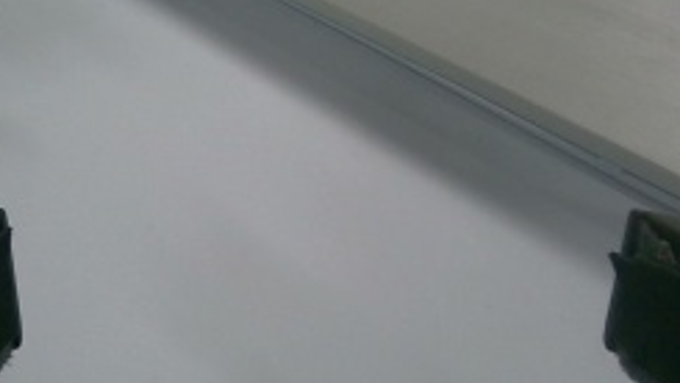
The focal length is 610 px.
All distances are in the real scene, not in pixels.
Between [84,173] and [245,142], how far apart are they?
69mm

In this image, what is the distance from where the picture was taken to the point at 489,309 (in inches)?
8.15

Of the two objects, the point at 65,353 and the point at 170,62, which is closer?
the point at 65,353

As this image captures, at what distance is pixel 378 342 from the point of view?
7.87 inches

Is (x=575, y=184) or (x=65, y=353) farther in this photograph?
(x=575, y=184)

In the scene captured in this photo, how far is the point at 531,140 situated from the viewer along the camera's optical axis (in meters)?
0.251

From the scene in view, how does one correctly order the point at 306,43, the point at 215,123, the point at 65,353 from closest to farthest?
the point at 65,353
the point at 215,123
the point at 306,43

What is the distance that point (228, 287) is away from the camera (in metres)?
0.211

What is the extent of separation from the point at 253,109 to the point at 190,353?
0.113 metres

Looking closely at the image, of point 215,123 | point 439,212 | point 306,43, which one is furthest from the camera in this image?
point 306,43

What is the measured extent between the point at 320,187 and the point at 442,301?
0.064 metres

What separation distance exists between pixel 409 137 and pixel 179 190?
96mm

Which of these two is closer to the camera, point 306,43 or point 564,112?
point 564,112

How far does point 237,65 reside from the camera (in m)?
0.281

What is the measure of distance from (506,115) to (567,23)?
52mm

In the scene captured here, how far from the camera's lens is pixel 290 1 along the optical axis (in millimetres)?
303

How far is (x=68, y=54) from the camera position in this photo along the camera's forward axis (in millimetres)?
289

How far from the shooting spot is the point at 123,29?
11.78 inches

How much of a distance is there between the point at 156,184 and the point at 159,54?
0.082m

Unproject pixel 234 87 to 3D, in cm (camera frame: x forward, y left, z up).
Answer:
(27.3, 4.9, 4.8)

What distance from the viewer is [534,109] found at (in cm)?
24.3

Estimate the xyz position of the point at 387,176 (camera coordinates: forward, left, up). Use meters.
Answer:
(0.241, -0.017, 0.006)

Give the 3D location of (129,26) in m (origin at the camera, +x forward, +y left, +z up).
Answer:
(0.301, 0.109, 0.086)
